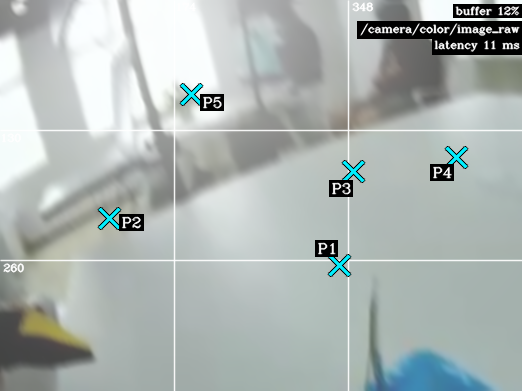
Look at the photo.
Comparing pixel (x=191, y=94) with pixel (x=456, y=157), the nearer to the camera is pixel (x=456, y=157).
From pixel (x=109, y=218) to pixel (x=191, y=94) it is 1.57m.
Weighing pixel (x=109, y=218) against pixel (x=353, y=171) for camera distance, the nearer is pixel (x=353, y=171).
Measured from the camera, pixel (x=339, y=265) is 0.37m away.
